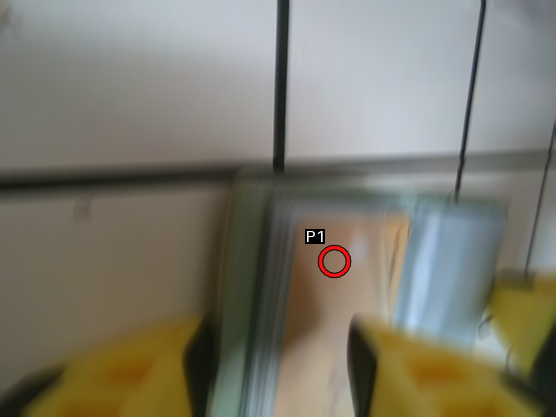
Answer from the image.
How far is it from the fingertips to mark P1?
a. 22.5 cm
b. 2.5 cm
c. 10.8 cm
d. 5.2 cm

b

